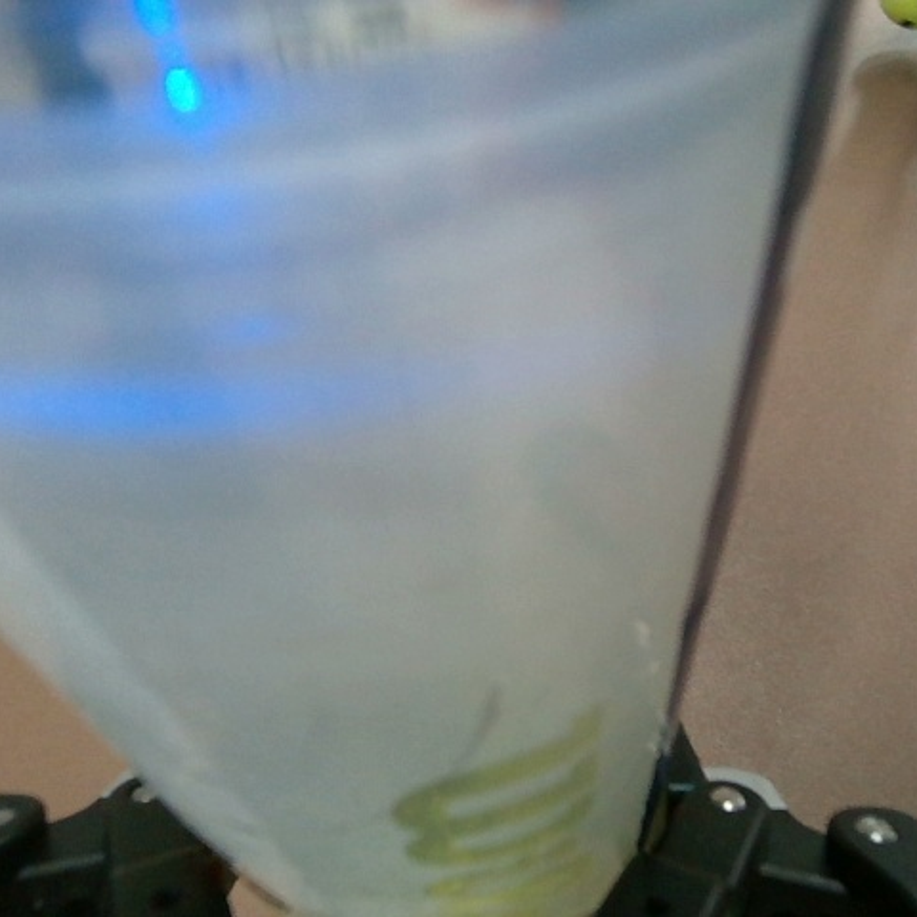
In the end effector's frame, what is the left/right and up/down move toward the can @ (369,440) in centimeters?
1.5 centimeters left and 6.9 centimeters up to line up with the can @ (369,440).
